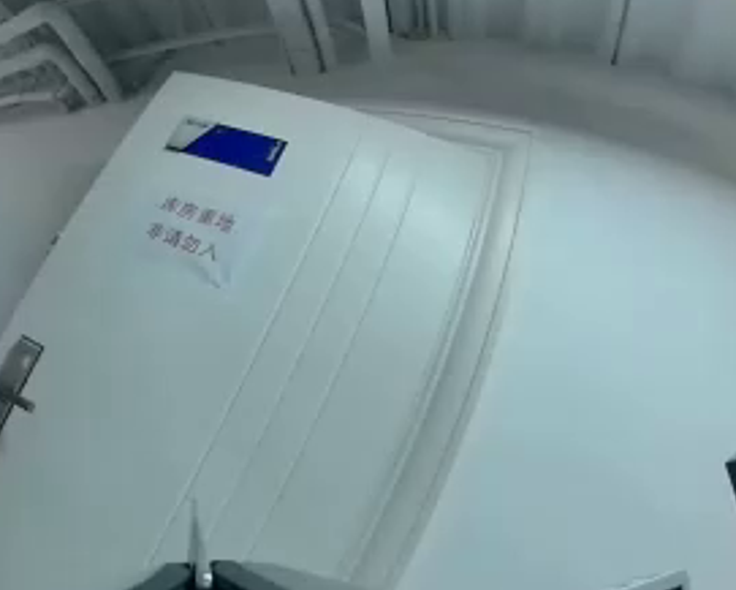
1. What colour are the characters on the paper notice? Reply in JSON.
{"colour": "red"}
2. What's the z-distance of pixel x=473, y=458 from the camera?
Measured from the camera, pixel x=473, y=458 is 79.0 centimetres away.
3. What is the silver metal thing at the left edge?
A door handle.
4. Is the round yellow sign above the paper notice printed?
The sign is rectangular and mostly blue.
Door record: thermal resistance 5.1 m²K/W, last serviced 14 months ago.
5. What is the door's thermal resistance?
The door's thermal resistance is 5.1 m²K/W.
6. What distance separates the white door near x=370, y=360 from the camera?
The distance from the camera to the white door near x=370, y=360 is 82.8 centimetres.
